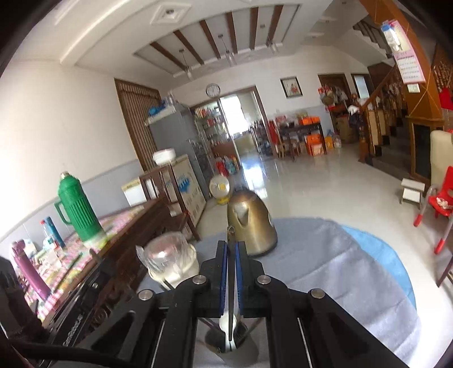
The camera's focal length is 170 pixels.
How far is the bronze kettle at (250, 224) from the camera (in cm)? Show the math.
Actual size ≈ 21.5 cm
Edges: (236, 191), (263, 253)
Size in the image = √((263 - 236)² + (253 - 191)²) = 68 px
Distance from the camera = focal length · actual size / size in the image = 170 · 21.5 / 68 = 53.8 cm
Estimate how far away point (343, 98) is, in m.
3.52
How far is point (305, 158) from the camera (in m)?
3.56
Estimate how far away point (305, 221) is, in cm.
63.8
